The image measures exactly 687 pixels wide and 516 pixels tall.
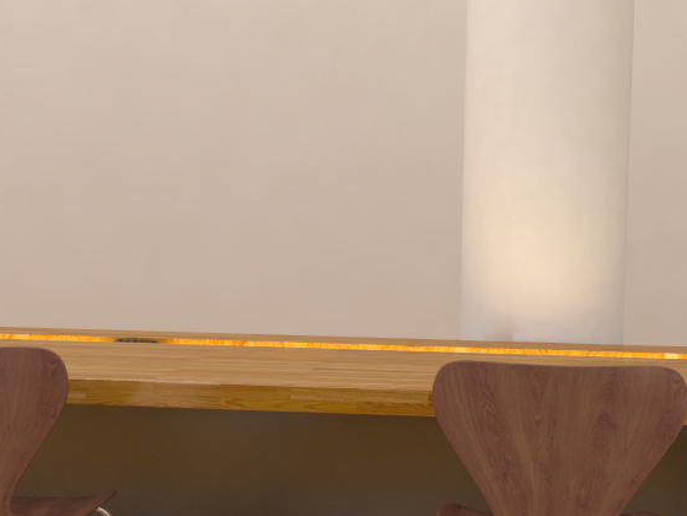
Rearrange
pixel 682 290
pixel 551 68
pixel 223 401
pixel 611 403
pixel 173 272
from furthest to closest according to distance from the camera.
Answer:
1. pixel 173 272
2. pixel 682 290
3. pixel 551 68
4. pixel 223 401
5. pixel 611 403

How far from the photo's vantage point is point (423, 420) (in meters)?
2.62

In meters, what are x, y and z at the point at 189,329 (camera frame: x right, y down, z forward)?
(-0.63, 0.30, 4.57)

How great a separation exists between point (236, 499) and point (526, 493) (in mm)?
1191

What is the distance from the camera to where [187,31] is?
14.8 feet

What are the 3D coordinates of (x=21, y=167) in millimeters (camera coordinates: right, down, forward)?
(-1330, -372, 4651)

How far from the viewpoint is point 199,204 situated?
4543 mm

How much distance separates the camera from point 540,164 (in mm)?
2612

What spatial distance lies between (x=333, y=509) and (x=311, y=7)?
7.91ft

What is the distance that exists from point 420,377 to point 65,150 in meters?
2.98

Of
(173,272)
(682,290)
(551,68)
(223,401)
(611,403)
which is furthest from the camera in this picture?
(173,272)

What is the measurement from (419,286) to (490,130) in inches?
70.7

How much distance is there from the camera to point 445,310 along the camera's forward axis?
14.5 ft

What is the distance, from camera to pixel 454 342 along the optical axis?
2586mm

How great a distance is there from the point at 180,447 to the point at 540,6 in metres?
1.39

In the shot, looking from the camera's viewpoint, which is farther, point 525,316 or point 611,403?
point 525,316

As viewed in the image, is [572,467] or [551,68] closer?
[572,467]

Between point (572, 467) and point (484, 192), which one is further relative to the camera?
point (484, 192)

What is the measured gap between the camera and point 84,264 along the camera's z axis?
4627mm

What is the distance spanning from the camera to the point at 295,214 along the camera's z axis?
4.48 meters

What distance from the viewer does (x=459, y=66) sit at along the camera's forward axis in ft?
14.3

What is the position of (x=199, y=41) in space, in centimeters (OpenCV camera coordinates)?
(-58, -88, 452)

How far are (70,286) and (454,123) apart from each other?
5.68 ft
